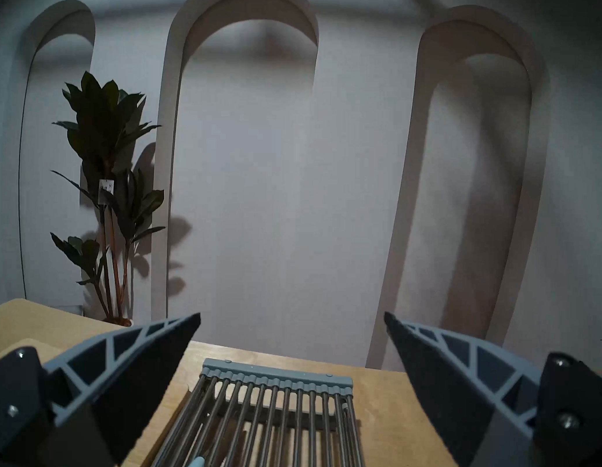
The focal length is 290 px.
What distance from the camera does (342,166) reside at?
55.88 inches

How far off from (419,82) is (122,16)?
1718 millimetres

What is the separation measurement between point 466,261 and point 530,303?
1.414ft

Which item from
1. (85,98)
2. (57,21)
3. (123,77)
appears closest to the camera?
(85,98)

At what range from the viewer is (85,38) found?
153.4 cm

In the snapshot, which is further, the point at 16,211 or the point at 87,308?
the point at 16,211

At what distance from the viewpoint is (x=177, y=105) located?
1599 mm

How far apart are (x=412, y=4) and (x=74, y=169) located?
2222mm

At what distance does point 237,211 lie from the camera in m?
1.674

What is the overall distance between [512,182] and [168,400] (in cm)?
194.2

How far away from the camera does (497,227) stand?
1.602m

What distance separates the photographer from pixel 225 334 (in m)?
1.799

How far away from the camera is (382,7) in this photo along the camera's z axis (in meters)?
1.294

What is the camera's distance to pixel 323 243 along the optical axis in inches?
58.33

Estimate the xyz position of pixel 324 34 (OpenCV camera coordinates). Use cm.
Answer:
(12.2, -98.8, 132.9)

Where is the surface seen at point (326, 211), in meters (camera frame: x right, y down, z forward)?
(0.134, -0.114, 1.456)

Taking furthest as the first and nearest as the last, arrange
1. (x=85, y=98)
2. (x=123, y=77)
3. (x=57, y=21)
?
(x=57, y=21) → (x=123, y=77) → (x=85, y=98)

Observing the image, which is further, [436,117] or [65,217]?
[65,217]

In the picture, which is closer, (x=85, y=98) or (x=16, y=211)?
(x=85, y=98)

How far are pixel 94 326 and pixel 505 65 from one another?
224.3 centimetres

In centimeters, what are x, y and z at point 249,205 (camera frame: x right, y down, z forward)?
(-30.1, -16.5, 166.4)

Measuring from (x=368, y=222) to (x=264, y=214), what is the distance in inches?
23.75

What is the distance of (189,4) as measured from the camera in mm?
1352
